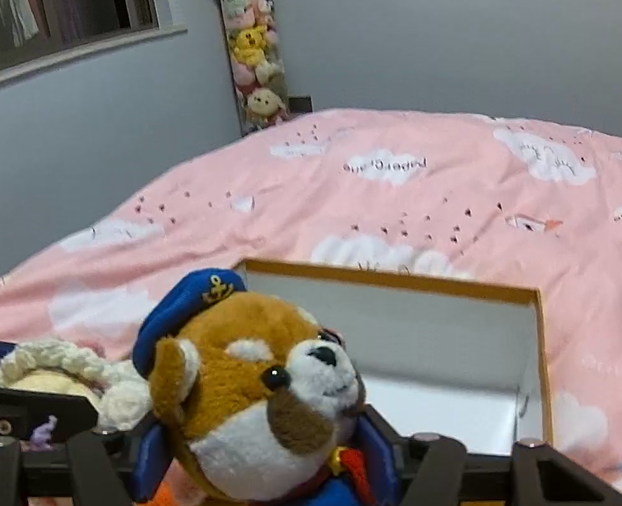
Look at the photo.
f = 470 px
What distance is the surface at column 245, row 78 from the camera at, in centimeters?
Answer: Depth: 232.0 centimeters.
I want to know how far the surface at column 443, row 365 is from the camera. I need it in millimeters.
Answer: 450 millimeters or so.
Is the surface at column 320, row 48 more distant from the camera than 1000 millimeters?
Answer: yes
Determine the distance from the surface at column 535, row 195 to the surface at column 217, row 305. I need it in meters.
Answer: I get 0.796 meters.
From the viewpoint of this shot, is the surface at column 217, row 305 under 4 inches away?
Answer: no
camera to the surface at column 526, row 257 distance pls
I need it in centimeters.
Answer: Its depth is about 54.4 centimeters.
